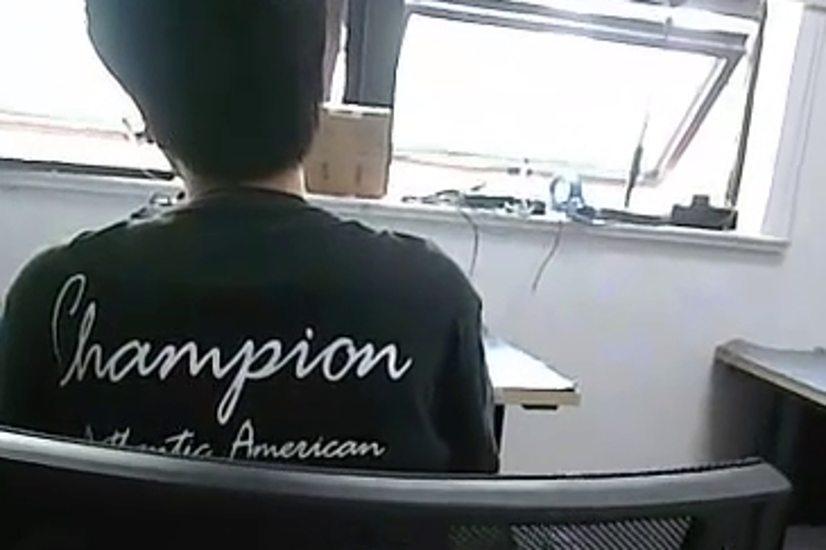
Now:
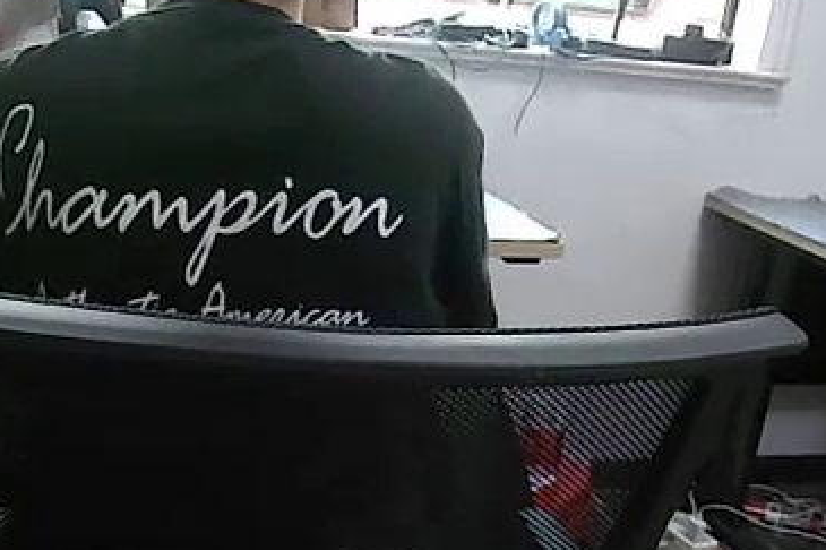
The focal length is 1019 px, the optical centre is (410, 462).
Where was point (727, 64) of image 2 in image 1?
[732, 229]
